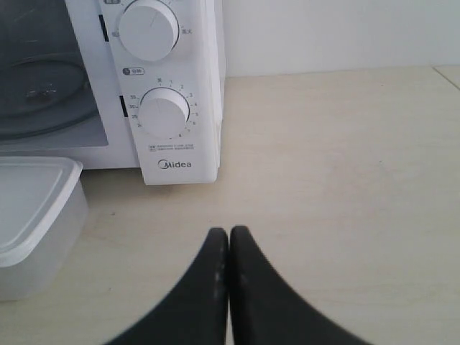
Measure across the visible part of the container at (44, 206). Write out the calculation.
Real span ~ 13.3 cm
Edges: (43, 157), (43, 289)
Span in pixels = 289 - 157 = 132 px
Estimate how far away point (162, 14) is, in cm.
27.2
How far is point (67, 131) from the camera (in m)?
0.443
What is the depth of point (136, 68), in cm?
31.3
